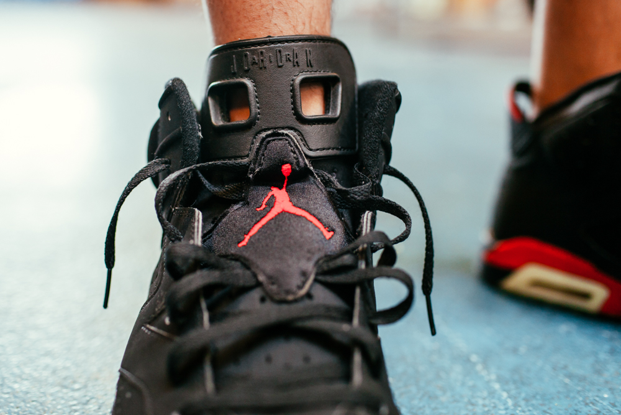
Could you estimate how far the surface at (618, 193) is from the camera? -> 41.6 cm
Could you estimate how far the red jumpman logo is from the camera? -> 31.0 cm
Could you estimate how far the surface at (607, 209) is from the camera? -> 42.2 cm
Could you estimate how far the black fabric tongue tab near (281, 220) is from the camera? -> 30.3 cm
Could you estimate how far the surface at (267, 200) is from the camera? -> 31.6 cm
